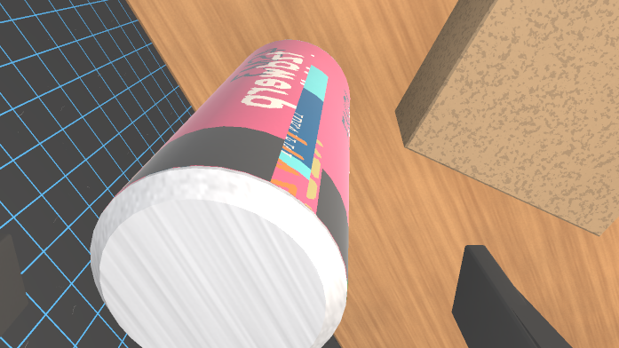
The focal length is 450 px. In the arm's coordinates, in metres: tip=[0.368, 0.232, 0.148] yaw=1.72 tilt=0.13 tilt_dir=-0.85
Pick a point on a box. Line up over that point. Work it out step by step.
Box: pixel (553, 84)
Spot straight below the gripper: (293, 120)
Error right in the image: about 0.092 m
Error up in the image: about 0.033 m
Image right, in the arm's axes = (cos(yaw), sin(yaw)) = (cos(1.72), sin(1.72)) = (-0.149, 0.989)
Image up, in the arm's axes = (-sin(yaw), cos(yaw)) = (-0.989, -0.149)
Move = error right * image right + error up * image up = 0.092 * (-0.149, 0.989) + 0.033 * (-0.989, -0.149) = (-0.046, 0.086) m
Target = tip + move = (0.368, 0.232) + (-0.046, 0.086) = (0.322, 0.318) m
Length of the move = sqrt((-0.046)^2 + 0.086^2) = 0.098 m
Lined up before the move (within 0.02 m)? 0.098 >= 0.02, so no
